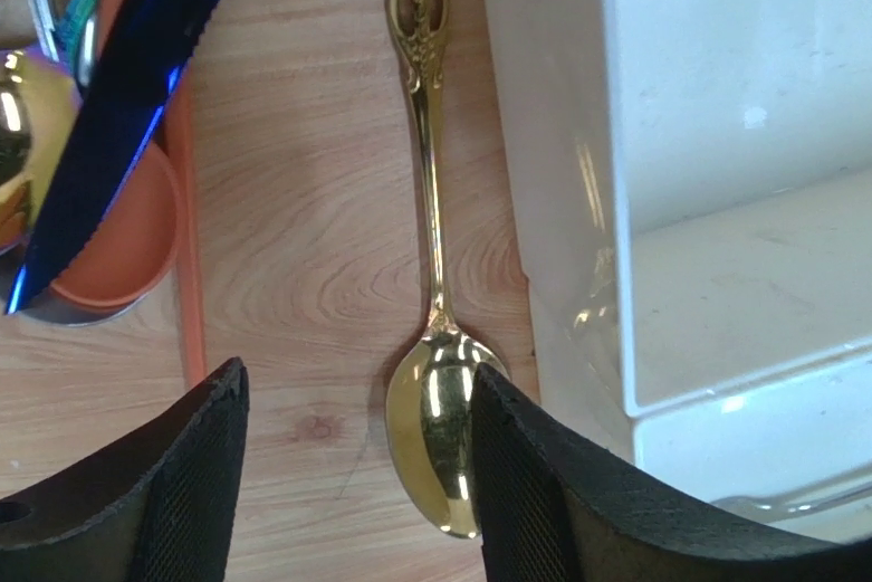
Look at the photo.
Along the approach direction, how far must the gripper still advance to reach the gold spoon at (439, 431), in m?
0.026 meters
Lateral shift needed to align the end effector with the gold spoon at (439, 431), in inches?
right by 0.9 inches
